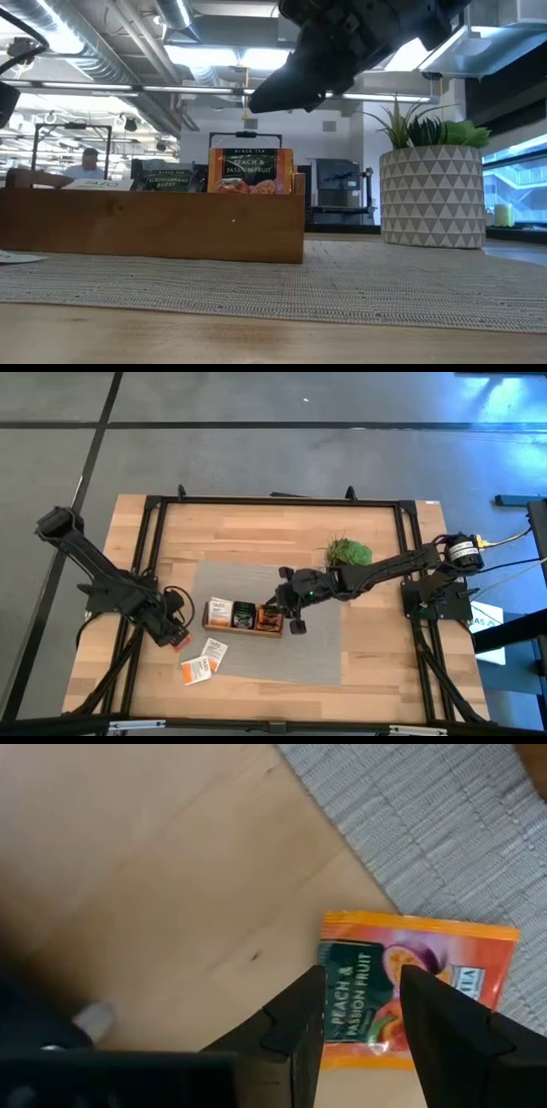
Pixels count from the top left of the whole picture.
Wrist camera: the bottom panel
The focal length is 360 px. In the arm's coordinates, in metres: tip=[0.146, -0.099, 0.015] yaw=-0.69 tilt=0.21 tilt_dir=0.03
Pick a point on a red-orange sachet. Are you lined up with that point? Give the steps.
Red-orange sachet: at (389, 1003)
Where the gripper would land: (338, 958)
Gap right in the image ~ 0.020 m
Gap up in the image ~ -0.018 m
Image right, in the arm's axes = (cos(yaw), sin(yaw)) = (cos(-0.69), sin(-0.69)) = (0.771, -0.637)
Image up, in the arm's axes = (-sin(yaw), cos(yaw)) = (0.637, 0.771)
Move = gap right * image right + gap up * image up = 0.020 * (0.771, -0.637) + (-0.018) * (0.637, 0.771) = (0.004, -0.027) m
Target = tip + move = (0.146, -0.099) + (0.004, -0.027) = (0.150, -0.126) m
Length of the move = sqrt(0.004**2 + (-0.027)**2) = 0.027 m
Lined up (within 0.02 m)? 0.027 >= 0.02, so no
